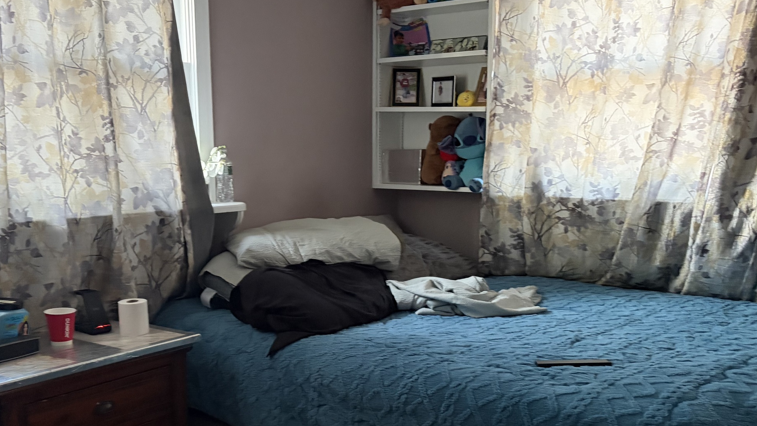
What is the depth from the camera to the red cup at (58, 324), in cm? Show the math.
Edge pixels: (63, 307), (63, 345)
Actual size across the line of sight ≈ 11.3 cm
Apparent size = 345 − 307 = 38 px
Focal length ≈ 890 px
Distance = focal length × actual size / apparent size = 890 × 11.3 / 38 = 264.7 cm
